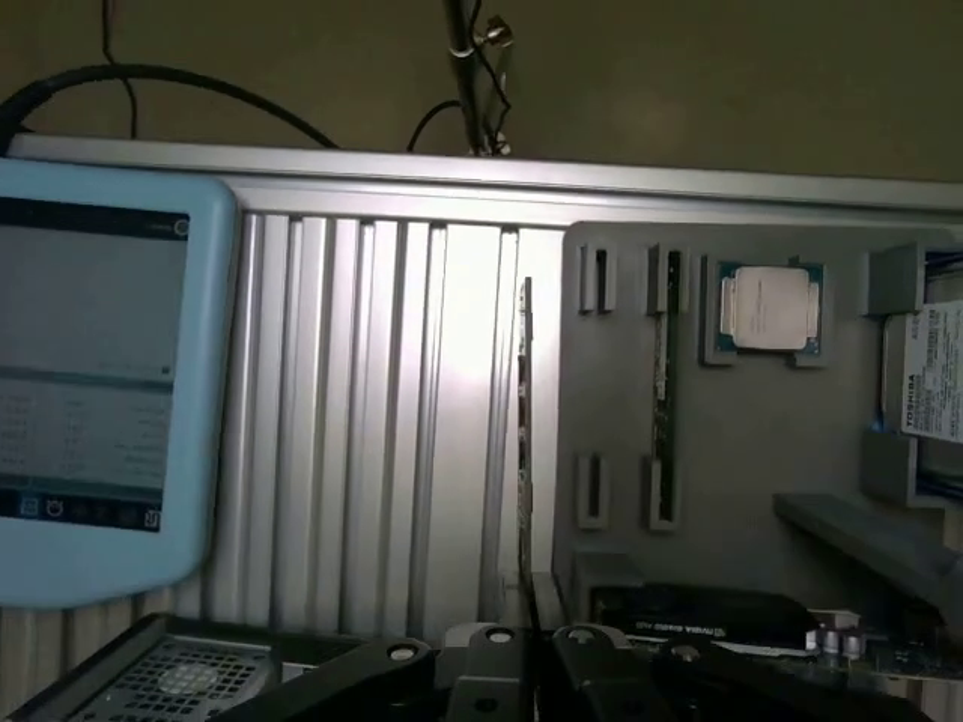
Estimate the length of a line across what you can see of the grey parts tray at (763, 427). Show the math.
Actual size ≈ 16.8 cm
Opposite edges: (559, 407), (874, 418)
Size in the image = √((874 − 559)² + (418 − 407)²) = 315 px
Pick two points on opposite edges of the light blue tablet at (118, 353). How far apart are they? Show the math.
Actual size ≈ 21.6 cm
Opposite edges: (118, 170), (118, 594)
Size in the image = 594 − 170 = 424 px
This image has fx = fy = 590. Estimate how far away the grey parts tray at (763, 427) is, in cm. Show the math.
Distance = focal length × actual size ÷ size in the image = 590 × 16.8 ÷ 315 = 31.5 cm
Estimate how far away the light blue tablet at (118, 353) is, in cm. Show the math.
Distance = focal length × actual size ÷ size in the image = 590 × 21.6 ÷ 424 = 30.1 cm
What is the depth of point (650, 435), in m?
0.318
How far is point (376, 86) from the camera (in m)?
1.179
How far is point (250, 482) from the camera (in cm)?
33.5
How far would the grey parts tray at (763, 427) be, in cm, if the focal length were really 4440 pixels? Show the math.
Distance = focal length × actual size ÷ size in the image = 4440 × 16.8 ÷ 315 = 236.8 cm
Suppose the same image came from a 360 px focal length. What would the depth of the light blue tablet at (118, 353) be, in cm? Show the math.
Distance = focal length × actual size ÷ size in the image = 360 × 21.6 ÷ 424 = 18.3 cm
